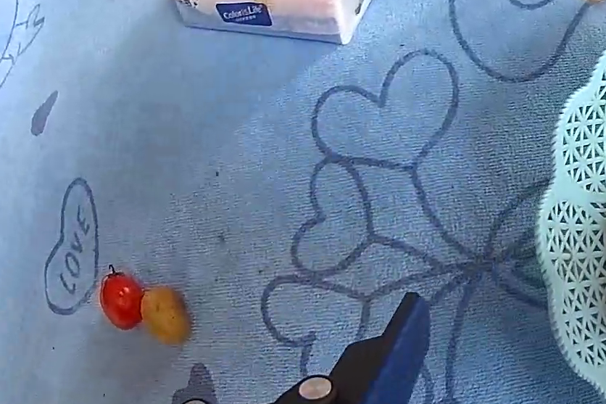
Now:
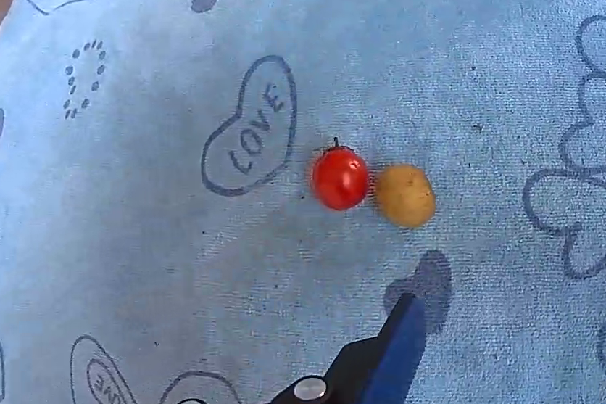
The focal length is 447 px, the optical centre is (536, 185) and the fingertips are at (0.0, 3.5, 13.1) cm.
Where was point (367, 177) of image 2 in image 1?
[141, 298]
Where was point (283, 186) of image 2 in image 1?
[95, 305]
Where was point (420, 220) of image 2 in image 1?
[180, 337]
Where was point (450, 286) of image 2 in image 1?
[214, 396]
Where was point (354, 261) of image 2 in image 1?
[144, 374]
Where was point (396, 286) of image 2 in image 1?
[177, 395]
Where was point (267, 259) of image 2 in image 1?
[92, 372]
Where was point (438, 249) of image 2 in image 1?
[201, 362]
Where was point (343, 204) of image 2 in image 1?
[126, 325]
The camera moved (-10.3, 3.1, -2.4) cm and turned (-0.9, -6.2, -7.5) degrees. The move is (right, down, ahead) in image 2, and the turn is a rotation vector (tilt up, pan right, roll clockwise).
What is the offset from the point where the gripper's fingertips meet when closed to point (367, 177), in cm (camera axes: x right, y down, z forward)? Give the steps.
In image 1: (141, 298)
Lens distortion: too large to triangulate
Estimated depth: about 18.7 cm
Right of the camera: about -7.5 cm
Down from the camera: about -0.3 cm
From the fingertips = (right, down, depth) - fingertips = (-7.5, -0.3, 18.7) - (0.0, 3.5, 13.1) = (-7.5, -3.8, 5.6) cm
Would the fingertips close on that exact spot? no
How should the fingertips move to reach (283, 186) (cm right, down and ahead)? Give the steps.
In image 1: (95, 305)
Lens distortion: too large to triangulate
Estimated depth: about 19.1 cm
Right of the camera: about -12.2 cm
Down from the camera: about 0.0 cm
From the fingertips = (right, down, depth) - fingertips = (-12.2, 0.0, 19.1) - (0.0, 3.5, 13.1) = (-12.2, -3.5, 6.0) cm
Would the fingertips close on that exact spot? no
